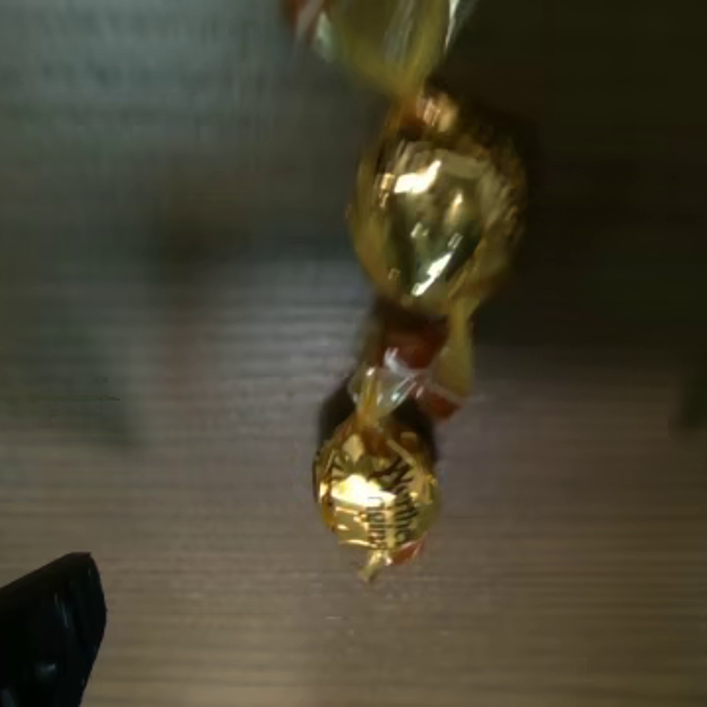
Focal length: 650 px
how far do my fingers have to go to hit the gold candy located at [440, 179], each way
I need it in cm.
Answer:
Right 0.3 cm; up 5.6 cm; forward 0.6 cm.
